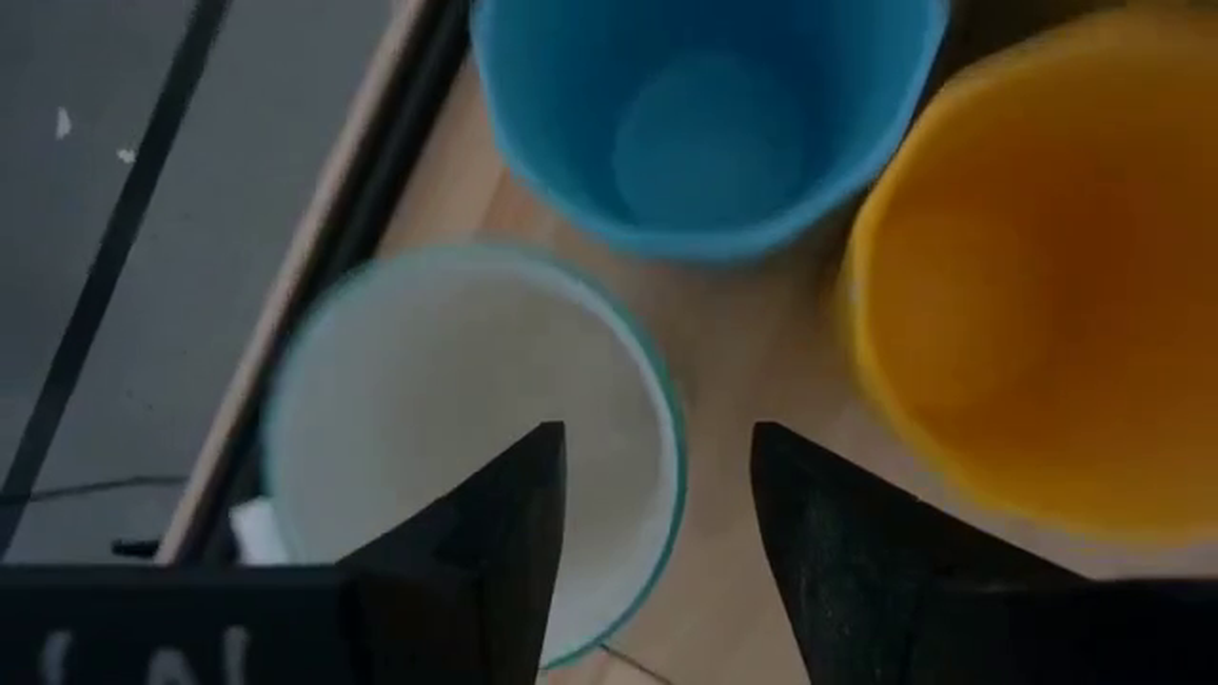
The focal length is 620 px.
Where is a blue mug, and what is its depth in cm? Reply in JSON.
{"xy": [699, 117], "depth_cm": 20.8}
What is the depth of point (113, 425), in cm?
125.6
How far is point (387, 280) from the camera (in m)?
0.118
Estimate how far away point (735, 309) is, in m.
0.206
